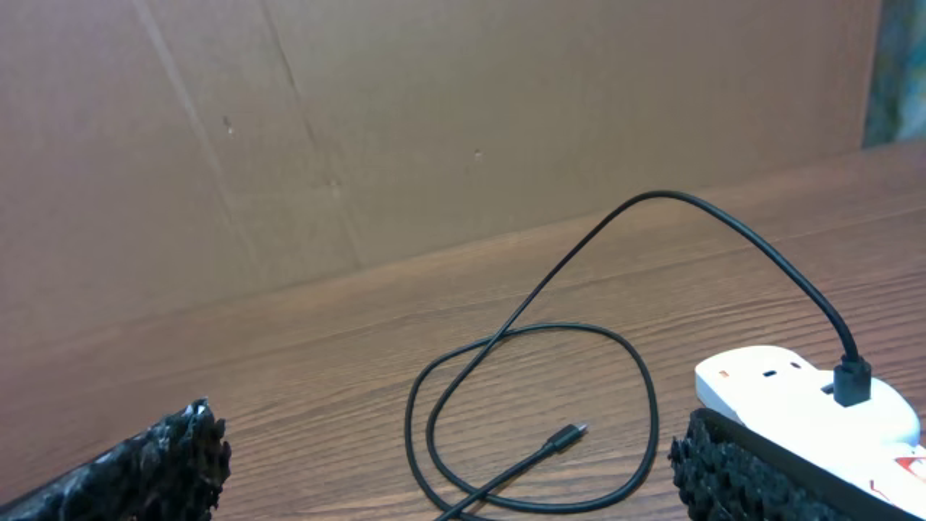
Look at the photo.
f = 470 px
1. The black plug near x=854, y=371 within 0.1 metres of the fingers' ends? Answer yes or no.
no
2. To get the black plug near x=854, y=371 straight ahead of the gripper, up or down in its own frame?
down
